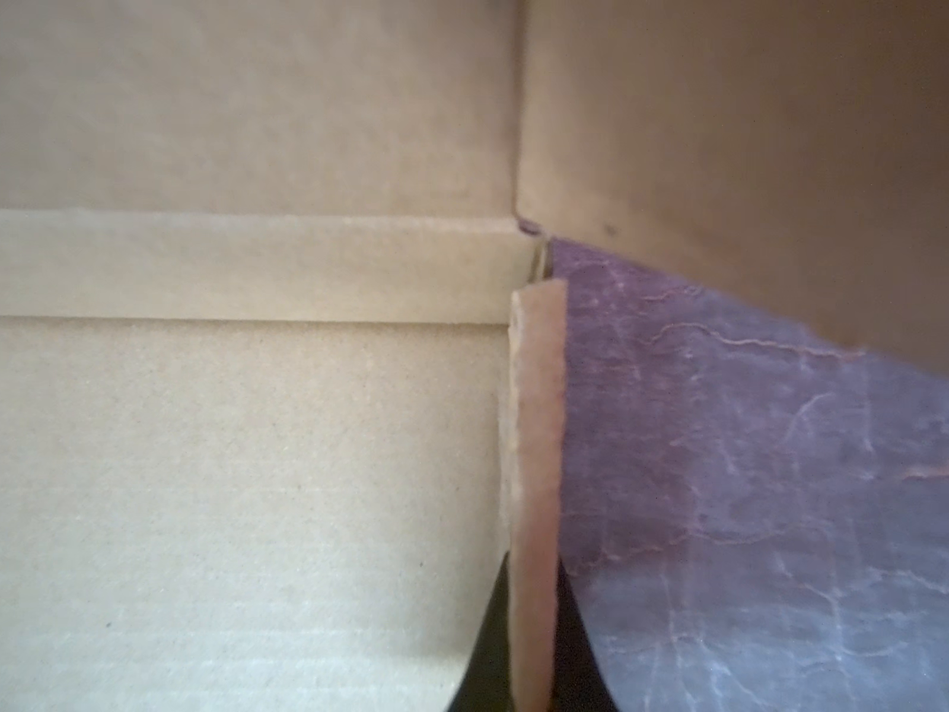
Query: To line the hand up with the paper box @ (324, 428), how far left or right, and how far up or down? Answer in a sentence.
Result: Move 0.051 metres left and 0.026 metres up to align with the paper box.
Query: how far do the fingers have to go forward to get to the paper box
Tell me briefly.
Result: Something like 0.019 metres.
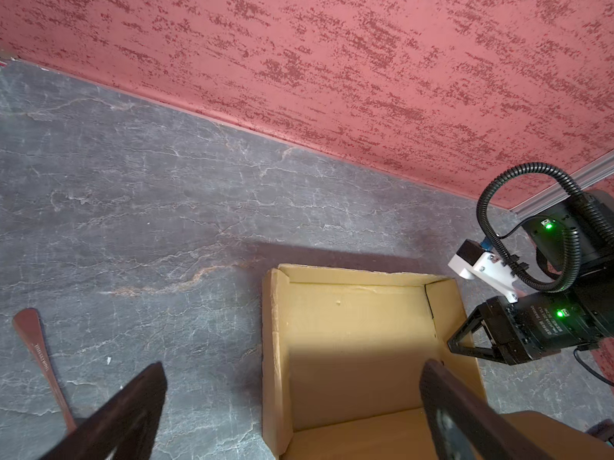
Query: how far do the fingers have to go forward to get to the copper spoon
Tell me briefly.
Result: Something like 0.119 metres.
